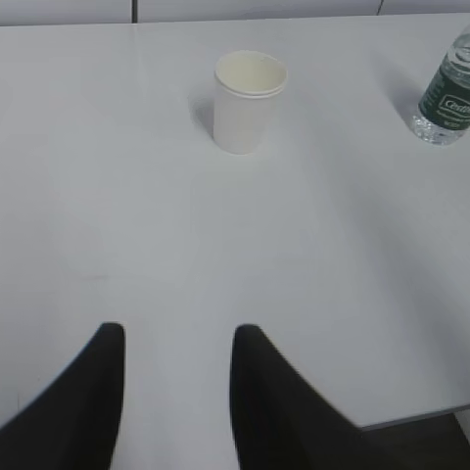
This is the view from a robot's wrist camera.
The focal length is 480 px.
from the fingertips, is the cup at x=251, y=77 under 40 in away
yes
